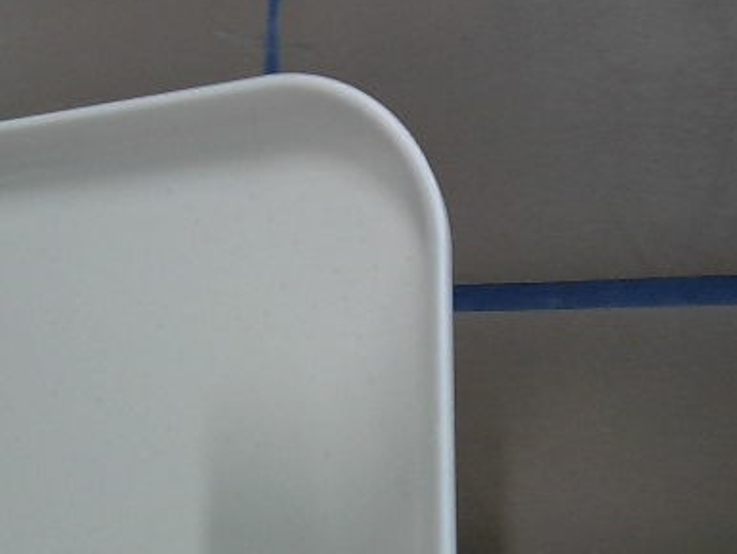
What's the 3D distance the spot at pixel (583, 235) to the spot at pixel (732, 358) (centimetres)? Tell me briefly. Roughly 6.4 centimeters in a straight line.
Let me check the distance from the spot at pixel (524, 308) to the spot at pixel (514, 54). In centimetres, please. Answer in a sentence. They're about 9.6 centimeters apart.
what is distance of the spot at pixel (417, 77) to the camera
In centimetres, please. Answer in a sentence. Its depth is about 34.5 centimeters.
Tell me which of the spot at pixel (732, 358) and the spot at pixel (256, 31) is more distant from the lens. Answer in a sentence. It would be the spot at pixel (256, 31).
